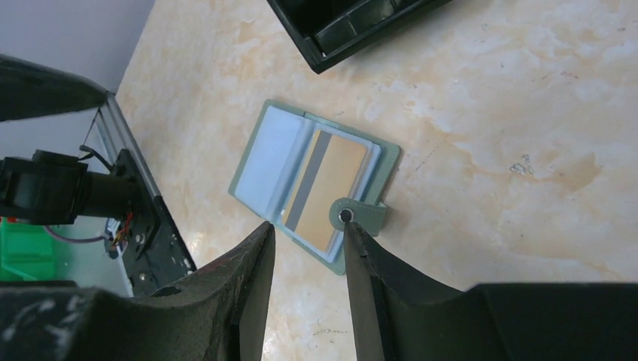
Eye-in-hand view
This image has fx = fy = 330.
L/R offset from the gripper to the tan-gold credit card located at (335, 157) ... 0.017 meters right
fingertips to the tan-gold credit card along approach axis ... 0.096 meters
